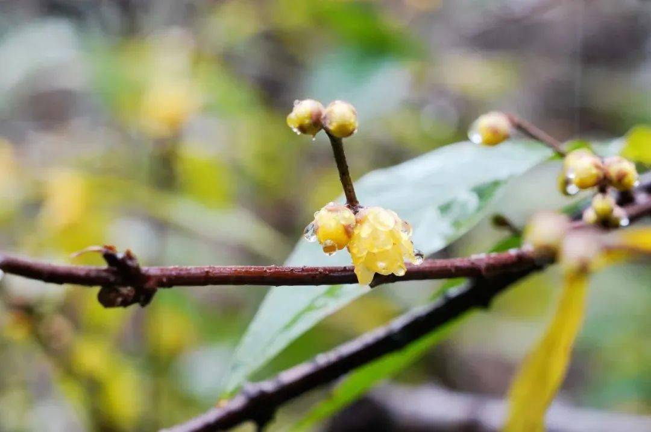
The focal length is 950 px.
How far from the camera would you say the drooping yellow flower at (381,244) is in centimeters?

16.8

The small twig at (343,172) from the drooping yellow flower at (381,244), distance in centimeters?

1.5

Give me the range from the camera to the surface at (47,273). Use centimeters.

16.3

